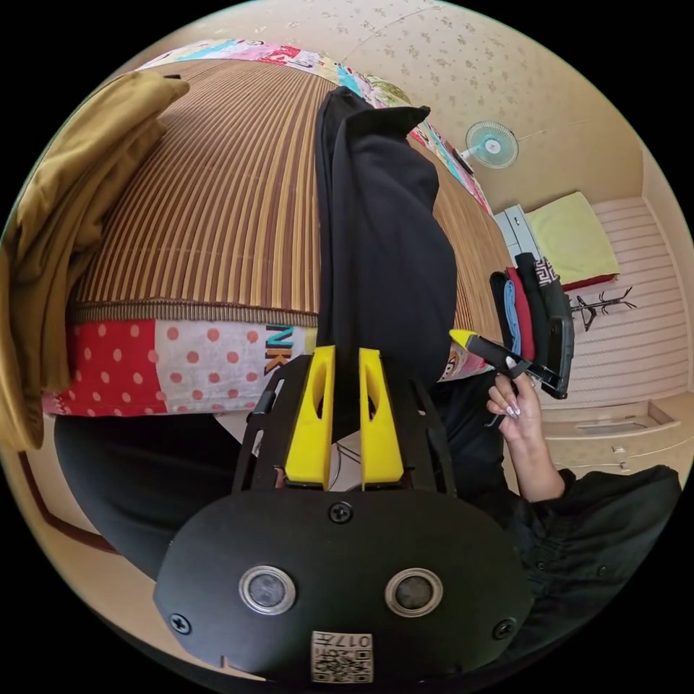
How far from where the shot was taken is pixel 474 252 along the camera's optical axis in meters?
0.588

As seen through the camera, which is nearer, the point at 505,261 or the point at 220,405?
the point at 220,405

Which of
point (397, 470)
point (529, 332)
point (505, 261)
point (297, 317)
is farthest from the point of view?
point (505, 261)

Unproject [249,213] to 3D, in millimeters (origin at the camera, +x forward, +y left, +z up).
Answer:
(167, 103, 145)

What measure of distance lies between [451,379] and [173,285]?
1.753ft

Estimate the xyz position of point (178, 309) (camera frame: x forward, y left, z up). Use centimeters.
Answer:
(12.8, 13.6, 3.6)

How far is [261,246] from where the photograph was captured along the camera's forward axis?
174mm

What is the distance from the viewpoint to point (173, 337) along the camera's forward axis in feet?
0.420

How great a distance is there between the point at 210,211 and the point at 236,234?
4.0 centimetres

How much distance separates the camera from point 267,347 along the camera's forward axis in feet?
0.592

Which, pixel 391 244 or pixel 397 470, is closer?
pixel 397 470

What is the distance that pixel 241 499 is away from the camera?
46mm

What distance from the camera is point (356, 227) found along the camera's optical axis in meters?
0.227

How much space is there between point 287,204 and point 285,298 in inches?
4.75

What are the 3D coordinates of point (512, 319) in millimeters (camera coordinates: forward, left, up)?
(599, -599, 124)

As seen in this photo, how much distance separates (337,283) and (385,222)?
0.478 feet

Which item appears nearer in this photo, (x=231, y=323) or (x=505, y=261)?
(x=231, y=323)

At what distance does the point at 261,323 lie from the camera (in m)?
0.172

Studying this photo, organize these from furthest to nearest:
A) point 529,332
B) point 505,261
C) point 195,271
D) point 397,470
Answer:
point 505,261 > point 529,332 > point 195,271 > point 397,470

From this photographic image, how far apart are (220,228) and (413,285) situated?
24.3 centimetres

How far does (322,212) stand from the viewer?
0.210 metres

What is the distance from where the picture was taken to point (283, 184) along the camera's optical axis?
0.192 metres

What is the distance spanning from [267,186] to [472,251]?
2.183ft
